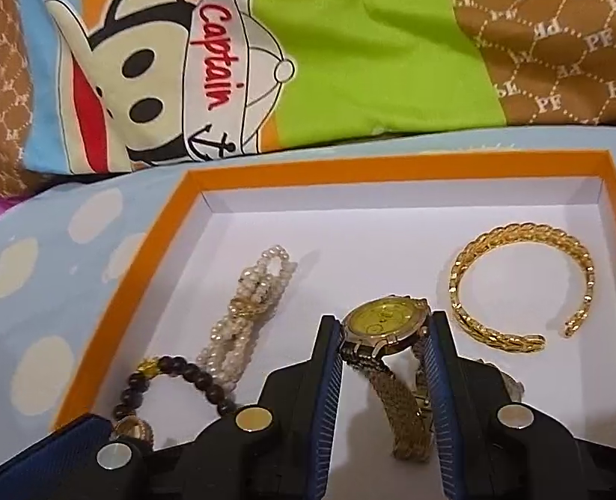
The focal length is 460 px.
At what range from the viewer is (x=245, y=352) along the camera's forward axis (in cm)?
19.2

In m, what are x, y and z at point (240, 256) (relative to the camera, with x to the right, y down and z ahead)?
(-0.034, 0.003, 0.230)

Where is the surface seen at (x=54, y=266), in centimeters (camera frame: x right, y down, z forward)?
(-17.1, 1.3, 27.8)

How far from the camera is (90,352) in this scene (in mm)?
179

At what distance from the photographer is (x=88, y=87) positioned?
1.132 ft

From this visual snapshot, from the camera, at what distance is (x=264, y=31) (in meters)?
0.312

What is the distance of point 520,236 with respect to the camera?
0.182 m

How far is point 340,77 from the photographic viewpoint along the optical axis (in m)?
0.311

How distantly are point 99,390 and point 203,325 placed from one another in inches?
2.27

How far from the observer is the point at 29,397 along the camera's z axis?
0.213 metres

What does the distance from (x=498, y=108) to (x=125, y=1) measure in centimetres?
29.0

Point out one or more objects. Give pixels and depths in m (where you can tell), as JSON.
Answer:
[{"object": "gold open bangle", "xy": [521, 287]}, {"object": "gold watch", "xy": [385, 322], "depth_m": 0.120}]

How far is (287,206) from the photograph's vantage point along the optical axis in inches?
9.37

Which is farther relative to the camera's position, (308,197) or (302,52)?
(302,52)

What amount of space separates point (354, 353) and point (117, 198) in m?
0.243

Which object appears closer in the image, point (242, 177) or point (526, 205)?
point (526, 205)

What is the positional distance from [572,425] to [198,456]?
0.122m
